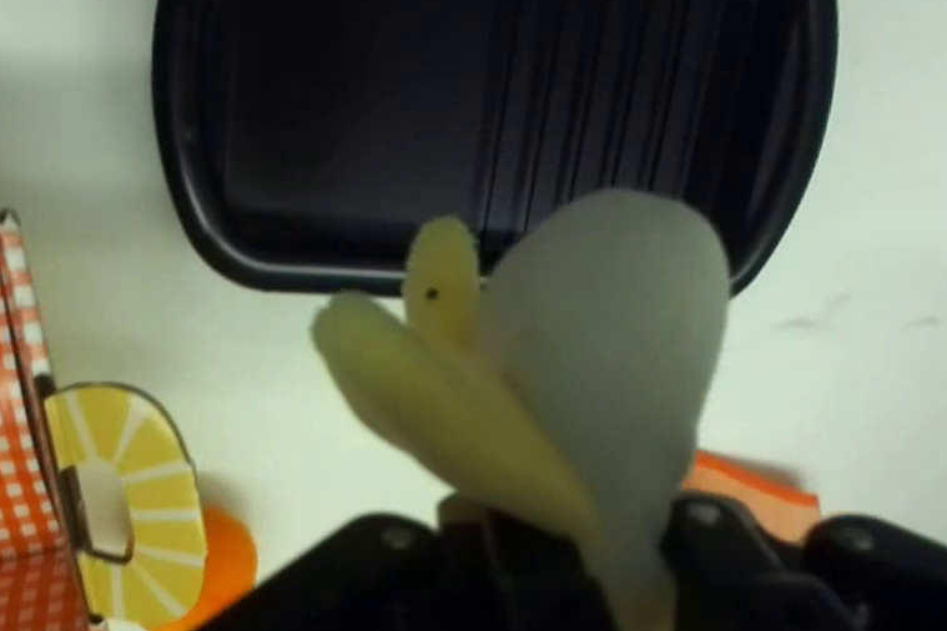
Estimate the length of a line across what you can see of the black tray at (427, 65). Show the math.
Real size ≈ 25.3 cm
Edges: (155, 102), (829, 102)
Size in pixels = 829 − 155 = 674 px
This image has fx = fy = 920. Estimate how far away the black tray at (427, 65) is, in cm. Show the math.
Depth = focal length × real size / size in pixels = 920 × 25.3 / 674 = 34.5 cm
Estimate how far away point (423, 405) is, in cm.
13.3
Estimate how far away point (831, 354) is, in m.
0.431
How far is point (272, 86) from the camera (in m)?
0.337
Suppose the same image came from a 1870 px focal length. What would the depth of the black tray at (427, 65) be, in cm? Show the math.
Depth = focal length × real size / size in pixels = 1870 × 25.3 / 674 = 70.2 cm
